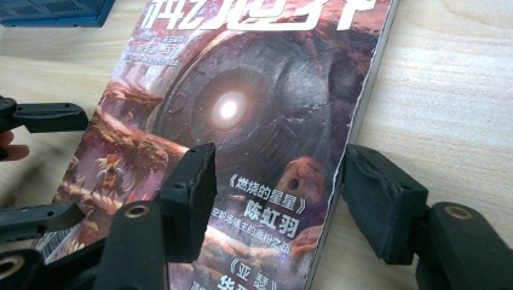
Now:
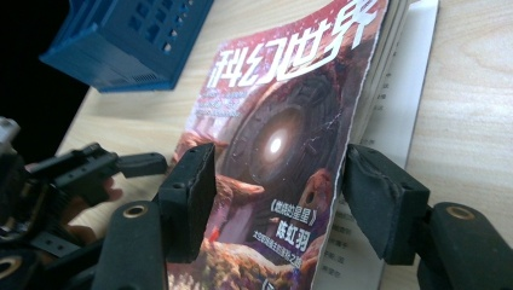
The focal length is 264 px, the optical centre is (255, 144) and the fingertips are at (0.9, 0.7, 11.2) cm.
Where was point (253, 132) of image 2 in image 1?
[195, 87]
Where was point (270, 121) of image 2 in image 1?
[218, 77]
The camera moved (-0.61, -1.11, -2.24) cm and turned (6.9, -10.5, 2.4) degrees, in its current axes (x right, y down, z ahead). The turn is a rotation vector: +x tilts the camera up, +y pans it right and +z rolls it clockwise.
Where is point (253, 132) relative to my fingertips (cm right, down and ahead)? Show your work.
Same point in image 1: (195, 87)
Lens distortion: small
With the camera's turn undone = (195, 87) rotated by (-6.9, 10.5, -2.4) degrees = (243, 122)
Disparity in x = 243 - 253 = -10 px
Pixels from centre = 243 - 255 = -12 px
Depth = (focal length * move right - pixels from centre * move ahead) / disparity = (264 * (-0.61) - (-12) * (-2.24)) / (-10) = (-161.04 - 26.88) / (-10) = -187.92 / (-10) = 18.8 cm
Right of the camera = (x - centre x) * depth / focal length = (253 - 255) * 18.8 / 264 = -0.1 cm
Down from the camera = (y - centre y) * depth / focal length = (132 - 144) * 18.8 / 264 = -0.9 cm
From the fingertips = (right, down, depth) - fingertips = (-0.1, -0.9, 18.8) - (0.9, 0.7, 11.2) = (-1.0, -1.6, 7.6) cm
Between the fingers? no
